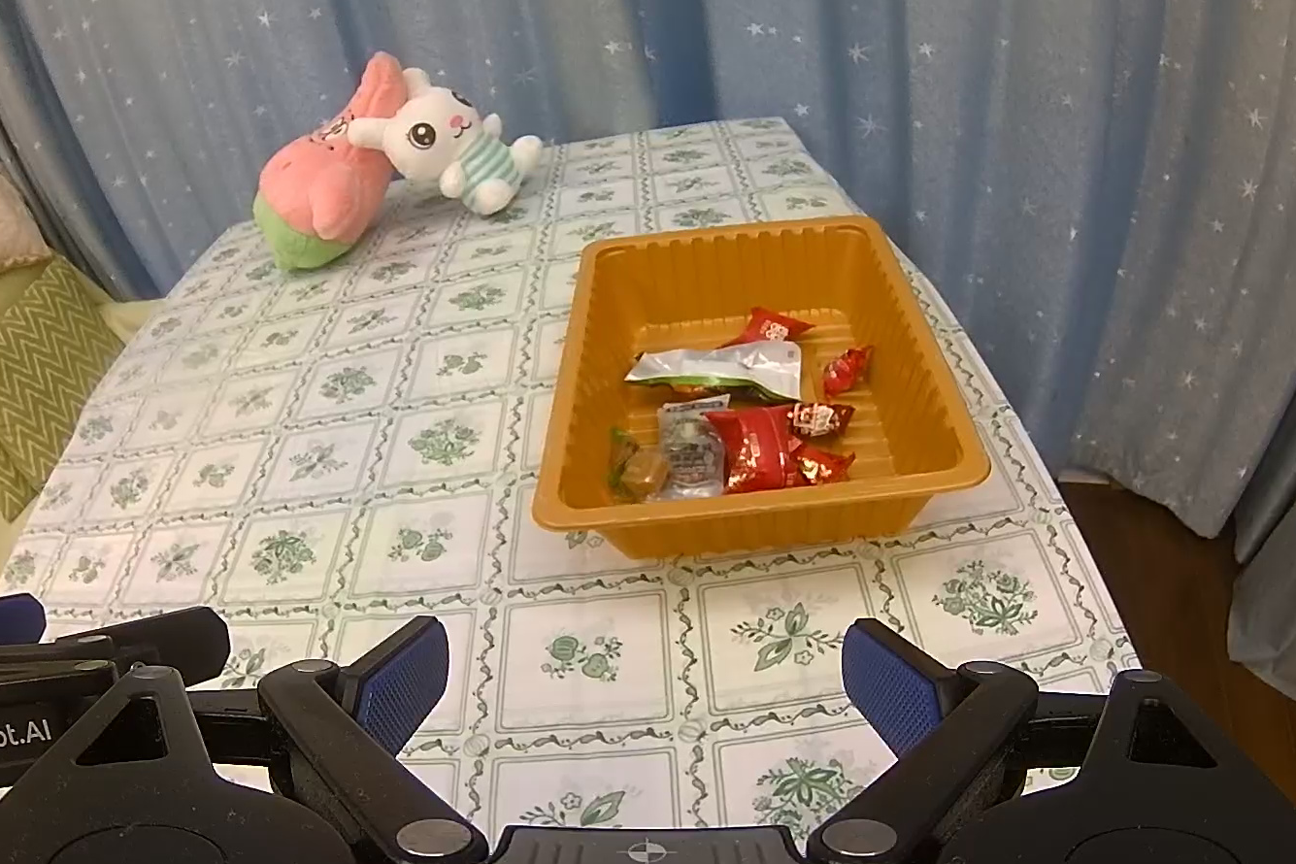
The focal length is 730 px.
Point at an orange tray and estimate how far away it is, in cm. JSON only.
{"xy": [687, 288], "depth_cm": 52.4}
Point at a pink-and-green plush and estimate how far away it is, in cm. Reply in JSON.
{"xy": [320, 187], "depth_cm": 64.0}
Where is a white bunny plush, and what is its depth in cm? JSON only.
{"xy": [434, 139], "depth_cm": 66.6}
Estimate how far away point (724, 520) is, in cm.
34.5
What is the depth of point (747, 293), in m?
0.52
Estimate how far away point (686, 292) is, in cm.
52.5
